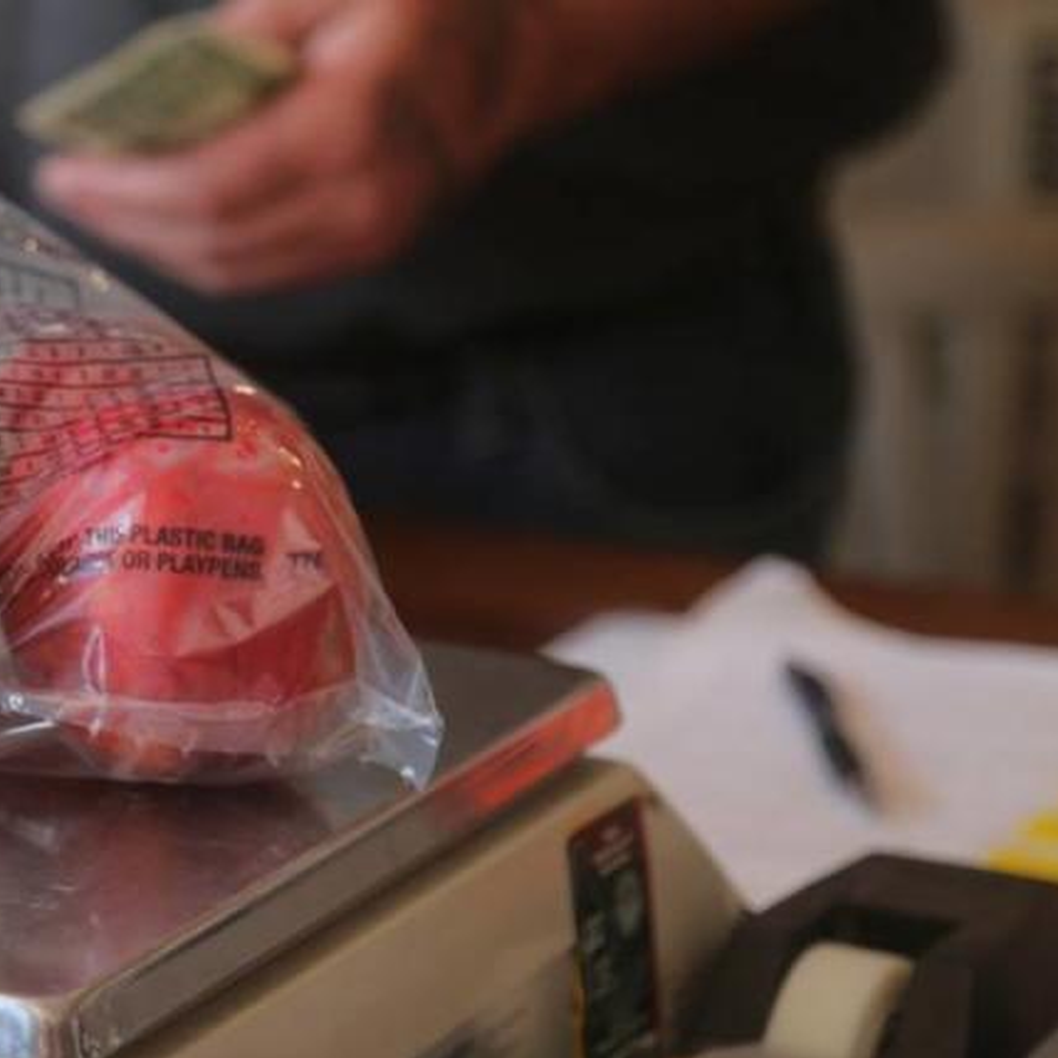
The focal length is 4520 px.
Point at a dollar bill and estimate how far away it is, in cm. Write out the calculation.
Location: (159, 90)
Opposite edges: (23, 127), (290, 55)
Apparent size = sqrt((290 - 23)^2 + (127 - 55)^2) = 277 px
Actual size ≈ 10.3 cm
Depth = focal length * actual size / apparent size = 4520 * 10.3 / 277 = 168.1 cm
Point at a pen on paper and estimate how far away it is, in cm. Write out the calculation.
Location: (834, 735)
Opposite edges: (792, 661), (876, 812)
Apparent size = sqrt((876 - 792)^2 + (812 - 661)^2) = 173 px
Actual size ≈ 5.7 cm
Depth = focal length * actual size / apparent size = 4520 * 5.7 / 173 = 148.9 cm
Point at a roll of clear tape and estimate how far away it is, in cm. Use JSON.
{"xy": [824, 1024], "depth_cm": 113.2}
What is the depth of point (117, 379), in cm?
109.0
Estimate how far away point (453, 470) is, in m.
1.935
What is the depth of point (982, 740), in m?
1.509
